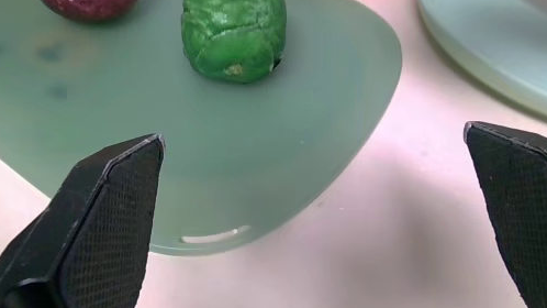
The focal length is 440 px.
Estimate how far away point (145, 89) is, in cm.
21.8
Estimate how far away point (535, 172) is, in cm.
7.6
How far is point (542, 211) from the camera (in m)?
0.07
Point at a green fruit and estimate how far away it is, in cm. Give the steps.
Location: (235, 15)
Endpoints: (181, 24), (286, 24)
Size in pixels = 286 - 181 = 105 px
Real size: about 4.8 cm
Distance from the camera = focal length * real size / size in pixels = 440 * 4.8 / 105 = 20.1 cm
